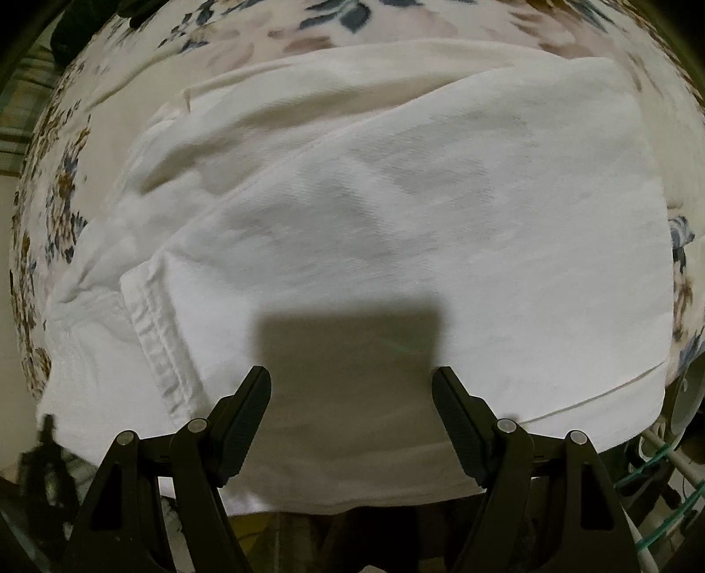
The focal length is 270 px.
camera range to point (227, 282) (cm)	11.7
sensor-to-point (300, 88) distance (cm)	8.3
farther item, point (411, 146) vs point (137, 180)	point (137, 180)
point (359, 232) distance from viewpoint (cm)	10.1
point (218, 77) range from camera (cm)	9.9
